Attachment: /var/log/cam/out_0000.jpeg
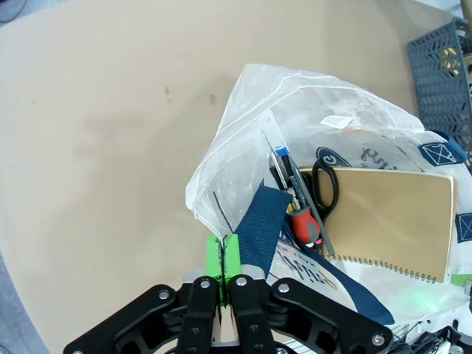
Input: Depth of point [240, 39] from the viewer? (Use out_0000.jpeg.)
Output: approx. 32.9 centimetres
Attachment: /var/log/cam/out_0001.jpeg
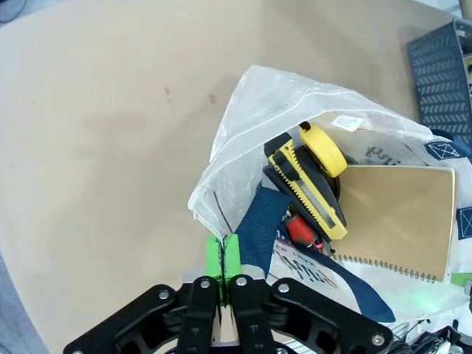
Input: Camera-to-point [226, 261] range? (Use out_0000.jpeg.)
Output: approx. 12.3 centimetres
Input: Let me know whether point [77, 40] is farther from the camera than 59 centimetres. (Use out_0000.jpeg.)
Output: no
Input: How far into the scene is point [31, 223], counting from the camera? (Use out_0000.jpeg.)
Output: approx. 30.6 centimetres
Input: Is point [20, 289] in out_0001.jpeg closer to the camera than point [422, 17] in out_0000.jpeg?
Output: yes
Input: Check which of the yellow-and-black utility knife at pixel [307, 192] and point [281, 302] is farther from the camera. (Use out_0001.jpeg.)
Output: the yellow-and-black utility knife at pixel [307, 192]
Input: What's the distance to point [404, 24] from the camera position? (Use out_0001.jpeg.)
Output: approx. 37.2 centimetres
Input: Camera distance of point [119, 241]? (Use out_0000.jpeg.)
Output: approx. 33.4 centimetres
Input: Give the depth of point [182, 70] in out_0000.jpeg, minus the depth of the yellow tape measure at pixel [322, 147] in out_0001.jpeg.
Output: 9.3 centimetres
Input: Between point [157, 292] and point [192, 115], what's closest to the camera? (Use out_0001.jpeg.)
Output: point [157, 292]
